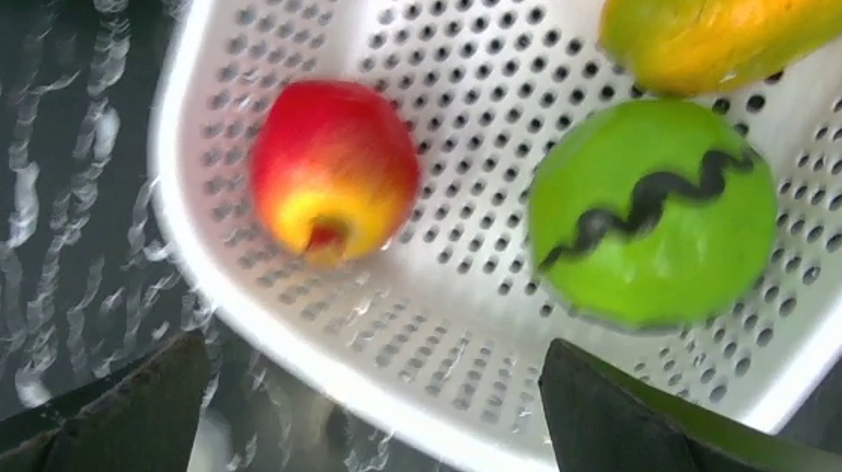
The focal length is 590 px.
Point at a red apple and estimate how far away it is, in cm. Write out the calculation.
Location: (334, 171)
Edge pixels: (335, 80), (335, 264)
Size in the image = 264 − 80 = 184 px
True size ≈ 7.3 cm
Distance = focal length × true size ÷ size in the image = 590 × 7.3 ÷ 184 = 23.4 cm
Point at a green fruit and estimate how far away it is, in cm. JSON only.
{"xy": [651, 213], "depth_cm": 17.8}
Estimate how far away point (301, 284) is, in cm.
25.3
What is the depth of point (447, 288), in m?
0.285
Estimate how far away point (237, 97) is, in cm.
24.9
